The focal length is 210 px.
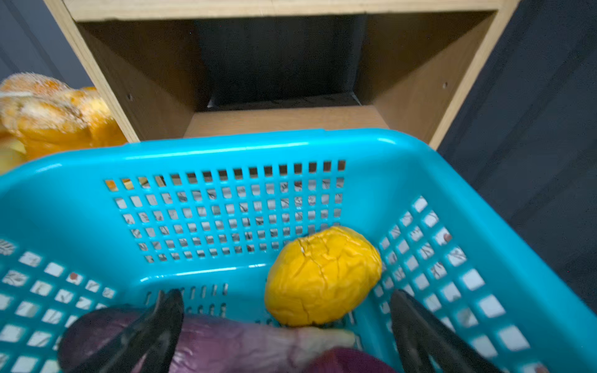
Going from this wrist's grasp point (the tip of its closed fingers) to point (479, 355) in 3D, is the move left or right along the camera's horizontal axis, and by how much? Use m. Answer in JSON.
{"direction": "right", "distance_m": 0.050}

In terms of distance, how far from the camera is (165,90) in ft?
0.826

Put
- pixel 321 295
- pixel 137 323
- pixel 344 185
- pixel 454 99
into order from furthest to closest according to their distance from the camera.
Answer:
pixel 454 99 → pixel 344 185 → pixel 321 295 → pixel 137 323

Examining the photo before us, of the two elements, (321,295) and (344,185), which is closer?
(321,295)

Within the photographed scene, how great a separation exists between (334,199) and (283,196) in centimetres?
4.0

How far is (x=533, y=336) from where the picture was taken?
0.247 ft

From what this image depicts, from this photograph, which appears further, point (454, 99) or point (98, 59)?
point (454, 99)

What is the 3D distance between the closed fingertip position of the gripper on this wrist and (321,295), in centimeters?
4.6

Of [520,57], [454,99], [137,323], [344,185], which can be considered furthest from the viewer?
[520,57]

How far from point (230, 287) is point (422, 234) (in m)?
0.149

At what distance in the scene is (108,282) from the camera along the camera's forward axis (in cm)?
15.8

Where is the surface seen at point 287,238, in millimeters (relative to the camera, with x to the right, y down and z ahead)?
(0, 46, 180)

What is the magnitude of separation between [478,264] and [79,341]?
206mm

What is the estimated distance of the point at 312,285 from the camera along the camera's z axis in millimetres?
132

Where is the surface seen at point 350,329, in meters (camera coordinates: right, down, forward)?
(0.047, 0.102, 0.155)

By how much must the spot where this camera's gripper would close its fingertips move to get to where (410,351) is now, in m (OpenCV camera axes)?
(0.045, 0.007, -0.019)

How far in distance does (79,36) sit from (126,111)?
0.178 ft

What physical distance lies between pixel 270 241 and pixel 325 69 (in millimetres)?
368

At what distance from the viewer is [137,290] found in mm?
173

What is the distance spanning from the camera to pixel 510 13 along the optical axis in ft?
0.487

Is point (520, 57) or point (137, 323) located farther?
point (520, 57)

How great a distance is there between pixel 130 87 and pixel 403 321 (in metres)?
0.255

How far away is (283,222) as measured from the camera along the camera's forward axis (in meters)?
0.171

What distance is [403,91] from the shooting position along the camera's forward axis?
269 millimetres

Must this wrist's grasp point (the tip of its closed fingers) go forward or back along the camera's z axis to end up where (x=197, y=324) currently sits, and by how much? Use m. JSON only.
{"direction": "forward", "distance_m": 0.034}

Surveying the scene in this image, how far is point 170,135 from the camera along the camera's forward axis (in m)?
0.257

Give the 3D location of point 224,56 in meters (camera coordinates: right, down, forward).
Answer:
(-0.115, -0.214, 0.380)
